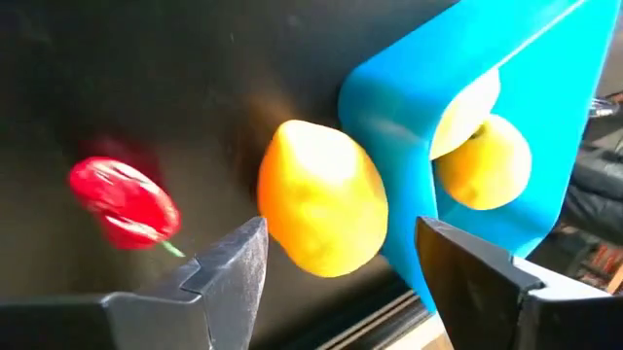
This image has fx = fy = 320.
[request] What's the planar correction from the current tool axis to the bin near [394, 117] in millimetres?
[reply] right by 20; up by 33
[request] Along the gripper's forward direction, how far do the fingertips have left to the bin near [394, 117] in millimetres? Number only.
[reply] 30
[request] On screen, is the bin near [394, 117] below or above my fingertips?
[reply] above
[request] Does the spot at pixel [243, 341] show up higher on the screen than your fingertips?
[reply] no
